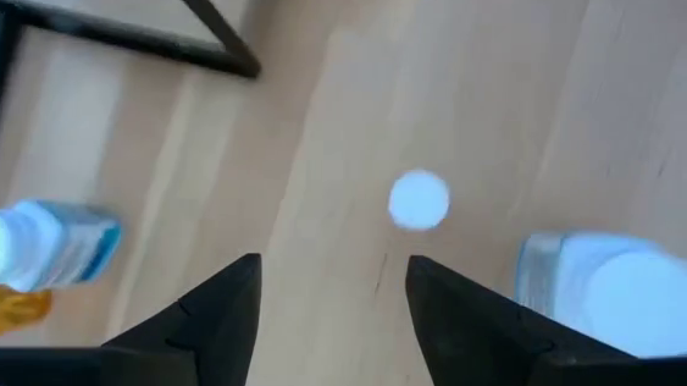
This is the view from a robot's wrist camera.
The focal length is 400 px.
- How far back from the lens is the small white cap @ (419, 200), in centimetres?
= 17.9
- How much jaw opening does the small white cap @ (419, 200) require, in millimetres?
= 27
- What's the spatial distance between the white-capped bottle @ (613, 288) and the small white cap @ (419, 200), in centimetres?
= 7.7
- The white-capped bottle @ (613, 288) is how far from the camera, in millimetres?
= 142
